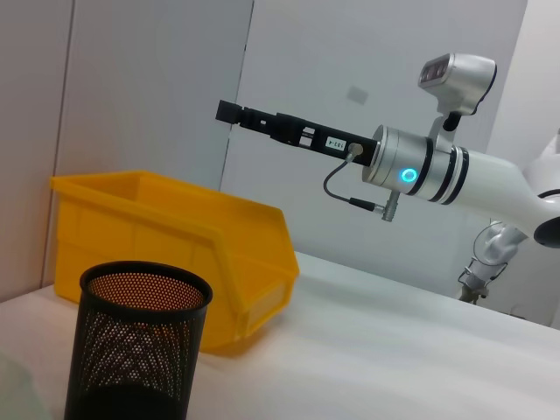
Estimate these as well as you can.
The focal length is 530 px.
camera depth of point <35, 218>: 20.8 inches
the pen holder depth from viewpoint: 12.5 inches
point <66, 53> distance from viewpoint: 20.0 inches
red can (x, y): not in view
